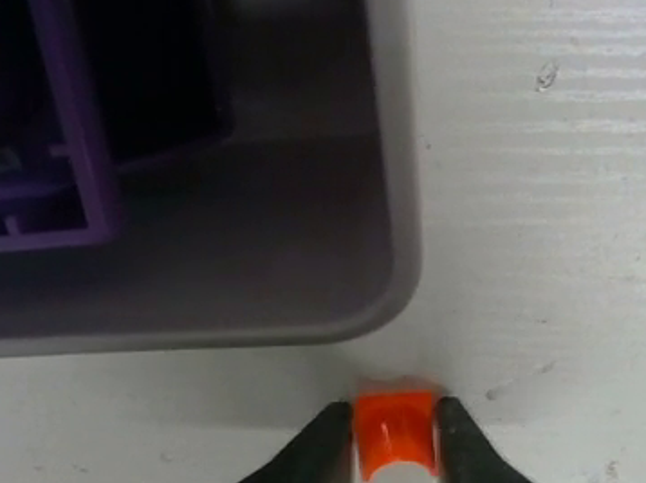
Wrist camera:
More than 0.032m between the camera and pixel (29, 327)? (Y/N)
Y
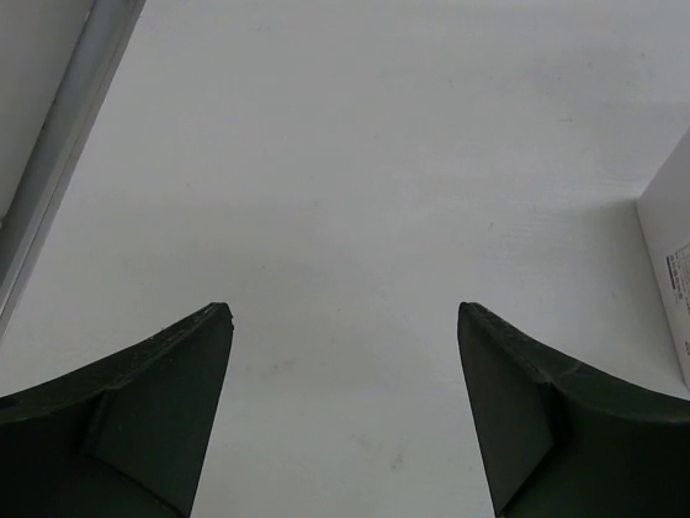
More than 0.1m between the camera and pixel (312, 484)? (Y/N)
Y
